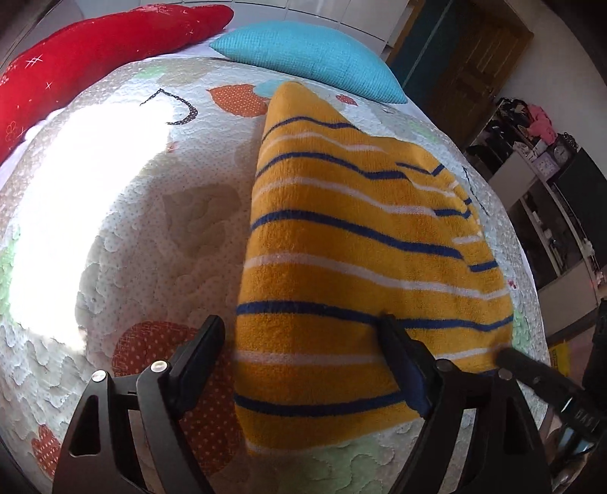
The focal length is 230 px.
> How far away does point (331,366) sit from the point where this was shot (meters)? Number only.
0.087
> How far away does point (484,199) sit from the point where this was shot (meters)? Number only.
0.340
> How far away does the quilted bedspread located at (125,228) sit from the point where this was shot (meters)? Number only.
0.136
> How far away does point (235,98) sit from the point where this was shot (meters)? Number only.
0.275
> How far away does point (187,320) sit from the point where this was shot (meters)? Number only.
0.121
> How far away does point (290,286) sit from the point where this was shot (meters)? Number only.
0.093
